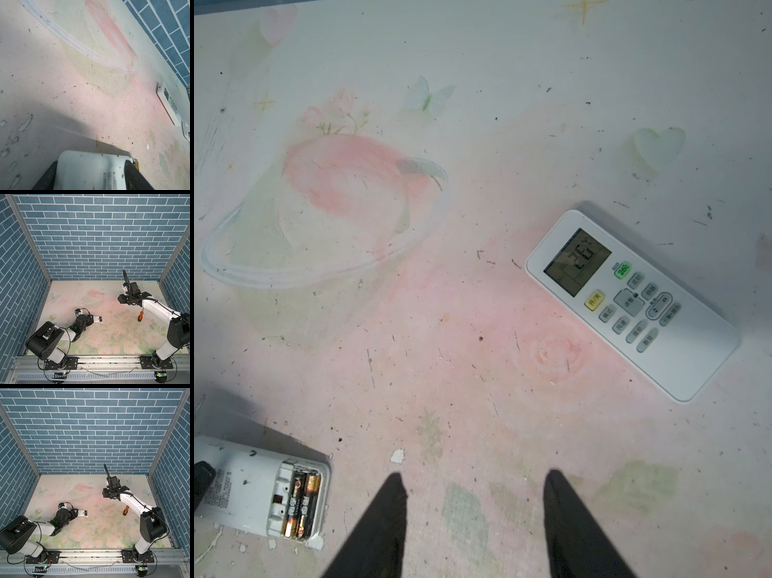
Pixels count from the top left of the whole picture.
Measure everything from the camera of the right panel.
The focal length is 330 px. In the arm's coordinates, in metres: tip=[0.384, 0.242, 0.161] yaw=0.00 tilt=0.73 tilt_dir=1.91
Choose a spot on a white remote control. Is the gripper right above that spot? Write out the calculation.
White remote control: at (250, 490)
Where the gripper would land: (526, 423)
Gap right in the image ~ -0.221 m
Gap up in the image ~ -0.052 m
Image right, in the arm's axes = (cos(yaw), sin(yaw)) = (cos(0.00), sin(0.00)) = (1.000, 0.000)
Image up, in the arm's axes = (-sin(yaw), cos(yaw)) = (0.000, 1.000)
Move = gap right * image right + gap up * image up = -0.221 * (1.000, 0.000) + (-0.052) * (0.000, 1.000) = (-0.221, -0.052) m
New position = tip + move = (0.384, 0.242) + (-0.221, -0.052) = (0.163, 0.190) m
Distance to move = sqrt((-0.221)**2 + (-0.052)**2) = 0.227 m
Lined up (within 0.02 m)? 0.227 >= 0.02, so no
